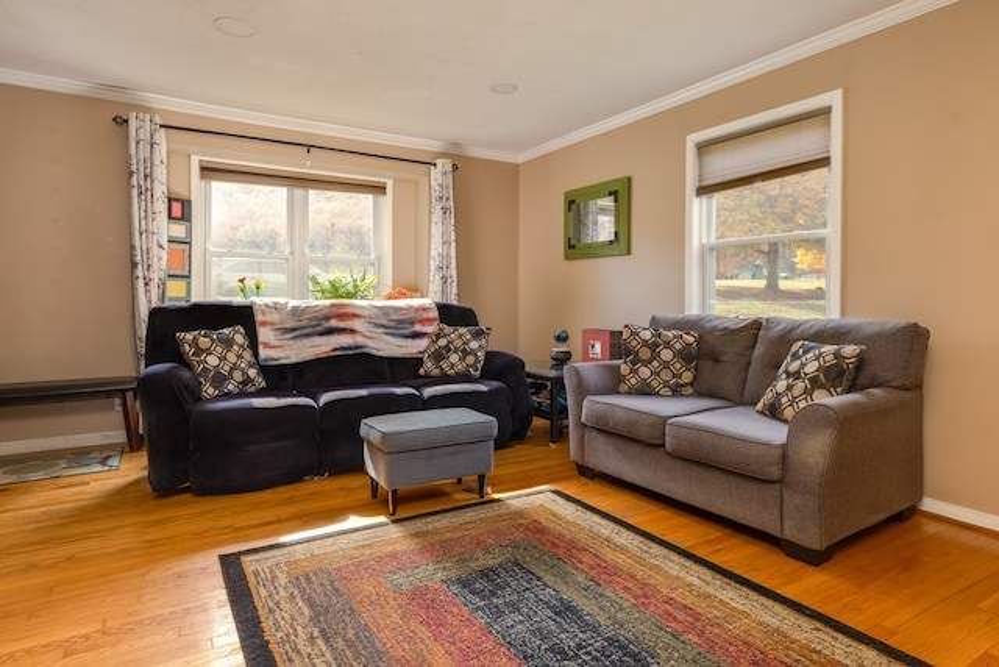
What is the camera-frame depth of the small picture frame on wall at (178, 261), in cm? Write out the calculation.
Edges: (178, 242), (178, 275)
True size across the line of sight ≈ 24.7 cm
Size in pixels = 275 − 242 = 33 px
Focal length ≈ 580 px
Distance = focal length × true size ÷ size in pixels = 580 × 24.7 ÷ 33 = 434.1 cm
